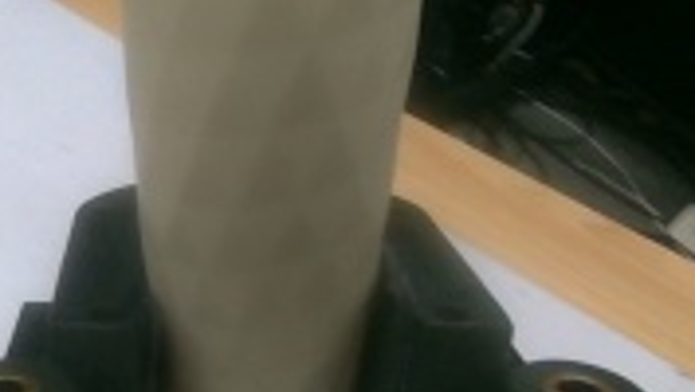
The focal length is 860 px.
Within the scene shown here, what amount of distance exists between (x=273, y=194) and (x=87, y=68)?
0.354 meters

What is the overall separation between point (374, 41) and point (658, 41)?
1.836 m

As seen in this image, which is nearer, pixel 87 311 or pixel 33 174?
pixel 87 311

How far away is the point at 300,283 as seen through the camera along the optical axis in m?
0.078

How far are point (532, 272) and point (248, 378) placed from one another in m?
0.298

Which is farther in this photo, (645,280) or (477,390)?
(645,280)

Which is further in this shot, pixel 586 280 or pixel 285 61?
pixel 586 280

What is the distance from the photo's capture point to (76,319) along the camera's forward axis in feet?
0.246

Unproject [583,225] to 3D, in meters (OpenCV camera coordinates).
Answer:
(0.102, 0.014, 0.408)

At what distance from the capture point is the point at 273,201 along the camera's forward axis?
0.072 meters

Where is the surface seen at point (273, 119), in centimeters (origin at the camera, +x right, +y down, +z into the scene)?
(-0.6, -0.6, 6.7)

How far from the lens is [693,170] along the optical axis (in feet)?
5.769

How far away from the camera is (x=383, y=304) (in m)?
0.087

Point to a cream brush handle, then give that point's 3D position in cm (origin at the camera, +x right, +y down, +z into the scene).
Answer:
(269, 119), at (-0.6, -0.6, 6.7)

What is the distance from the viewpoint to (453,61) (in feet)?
5.853

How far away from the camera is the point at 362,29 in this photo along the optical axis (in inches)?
2.59

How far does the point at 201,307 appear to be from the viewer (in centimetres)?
8.0

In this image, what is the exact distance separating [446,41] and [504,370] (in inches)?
65.65
